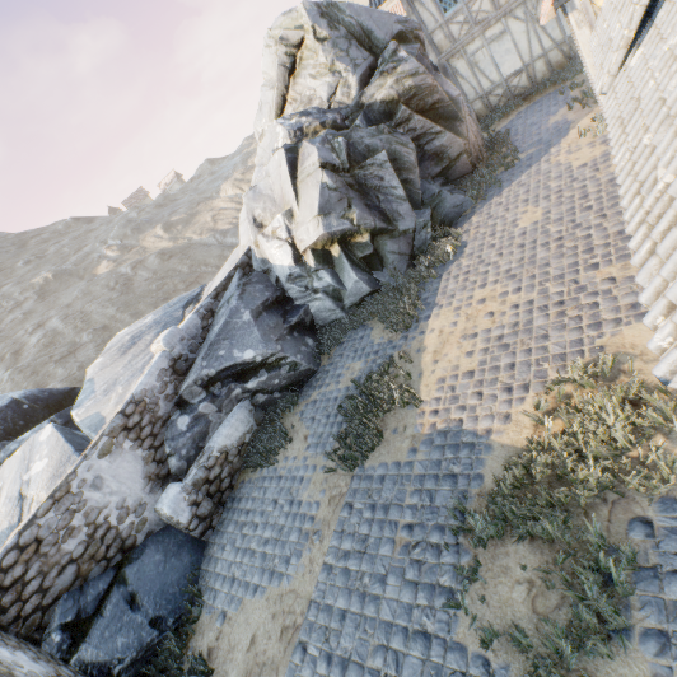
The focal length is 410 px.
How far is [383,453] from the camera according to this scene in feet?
23.6

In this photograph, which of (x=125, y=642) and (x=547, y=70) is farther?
(x=547, y=70)

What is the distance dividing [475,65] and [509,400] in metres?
14.8

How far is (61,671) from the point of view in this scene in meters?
5.94

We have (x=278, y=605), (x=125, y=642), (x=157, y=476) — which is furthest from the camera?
(x=157, y=476)

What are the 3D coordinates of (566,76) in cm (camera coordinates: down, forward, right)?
(-898, 1401, 781)

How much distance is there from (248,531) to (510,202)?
9943mm

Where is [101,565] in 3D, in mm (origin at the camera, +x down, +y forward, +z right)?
(4346, 7761, -4559)

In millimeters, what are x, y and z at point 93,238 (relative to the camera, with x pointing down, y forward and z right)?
(-17938, 71267, -43920)

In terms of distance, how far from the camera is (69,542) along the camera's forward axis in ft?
24.6

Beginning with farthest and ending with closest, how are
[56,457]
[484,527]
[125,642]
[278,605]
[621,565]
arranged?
1. [56,457]
2. [125,642]
3. [278,605]
4. [484,527]
5. [621,565]

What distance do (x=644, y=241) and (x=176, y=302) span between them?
18913mm

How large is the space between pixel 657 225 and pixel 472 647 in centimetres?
441

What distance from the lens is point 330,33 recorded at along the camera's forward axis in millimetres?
12260

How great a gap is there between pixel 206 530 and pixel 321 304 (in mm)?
6430

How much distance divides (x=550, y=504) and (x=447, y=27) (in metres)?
16.8

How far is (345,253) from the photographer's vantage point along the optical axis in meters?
11.5

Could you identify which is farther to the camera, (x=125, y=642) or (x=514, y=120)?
(x=514, y=120)

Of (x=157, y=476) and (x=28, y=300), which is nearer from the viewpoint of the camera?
(x=157, y=476)

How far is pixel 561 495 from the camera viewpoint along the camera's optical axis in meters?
4.71

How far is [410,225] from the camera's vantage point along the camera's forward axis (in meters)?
11.4

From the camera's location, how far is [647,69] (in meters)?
3.63

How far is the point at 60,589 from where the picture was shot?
23.6 ft
